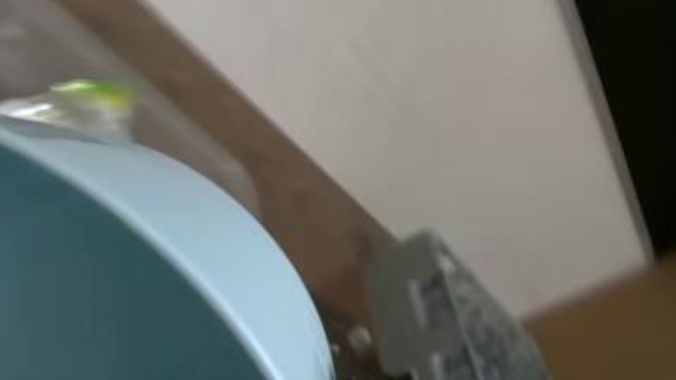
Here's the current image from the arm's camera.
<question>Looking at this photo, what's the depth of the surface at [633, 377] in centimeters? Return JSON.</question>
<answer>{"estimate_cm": 107.0}</answer>
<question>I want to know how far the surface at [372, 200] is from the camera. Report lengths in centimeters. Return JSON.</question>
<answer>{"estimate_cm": 84.6}</answer>
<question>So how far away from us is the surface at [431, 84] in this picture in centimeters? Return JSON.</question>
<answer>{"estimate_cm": 70.2}</answer>
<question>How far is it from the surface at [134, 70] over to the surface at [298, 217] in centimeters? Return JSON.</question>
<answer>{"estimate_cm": 23.1}</answer>
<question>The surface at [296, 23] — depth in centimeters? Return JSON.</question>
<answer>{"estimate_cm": 60.1}</answer>
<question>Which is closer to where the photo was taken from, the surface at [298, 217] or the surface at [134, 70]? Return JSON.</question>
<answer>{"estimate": "surface at [134, 70]"}</answer>
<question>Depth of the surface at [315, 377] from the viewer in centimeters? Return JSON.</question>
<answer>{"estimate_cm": 8.0}</answer>
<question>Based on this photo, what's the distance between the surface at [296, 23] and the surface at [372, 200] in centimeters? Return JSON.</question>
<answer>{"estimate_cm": 32.6}</answer>
